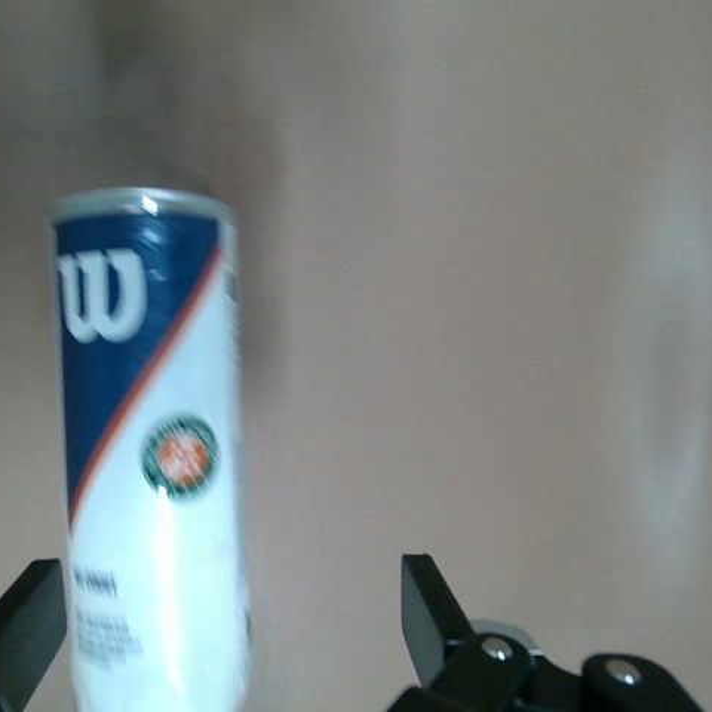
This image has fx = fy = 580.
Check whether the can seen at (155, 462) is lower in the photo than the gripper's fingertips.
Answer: no
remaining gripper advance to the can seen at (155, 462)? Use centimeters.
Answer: 2.4
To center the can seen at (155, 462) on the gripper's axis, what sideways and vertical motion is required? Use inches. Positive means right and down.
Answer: -1.0, -0.9
